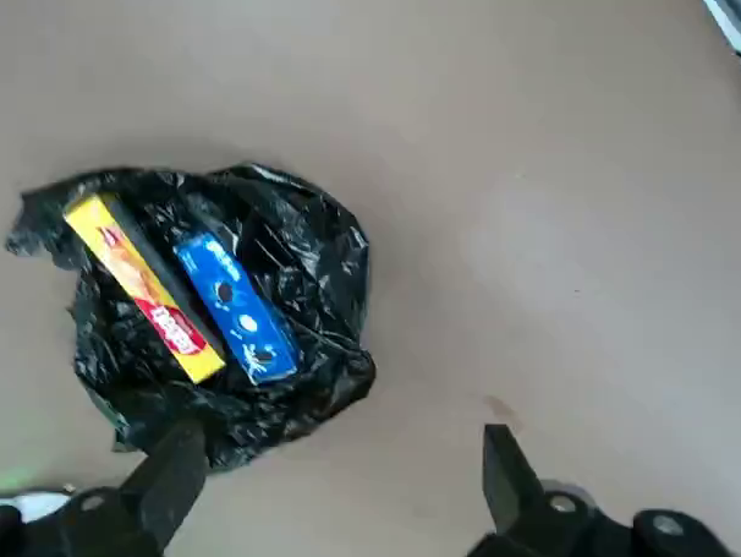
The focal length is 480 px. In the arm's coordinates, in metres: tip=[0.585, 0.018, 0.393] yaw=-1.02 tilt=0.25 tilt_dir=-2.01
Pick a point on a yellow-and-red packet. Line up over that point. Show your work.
Yellow-and-red packet: pixel (91, 218)
Where the gripper would land: (320, 220)
Offset right in the image ≈ -0.203 m
Offset up in the image ≈ 0.011 m
Image right, in the arm's axes = (cos(yaw), sin(yaw)) = (cos(-1.02), sin(-1.02)) = (0.523, -0.852)
Image up, in the arm's axes = (-sin(yaw), cos(yaw)) = (0.852, 0.523)
Move = offset right × image right + offset up × image up = -0.203 × (0.523, -0.852) + 0.011 × (0.852, 0.523) = (-0.097, 0.179) m
New position = tip + move = (0.585, 0.018) + (-0.097, 0.179) = (0.488, 0.197) m
Length of the move = √((-0.097)² + 0.179²) = 0.204 m
Lined up to begin with (within 0.02 m)? 0.204 ≥ 0.02, so no
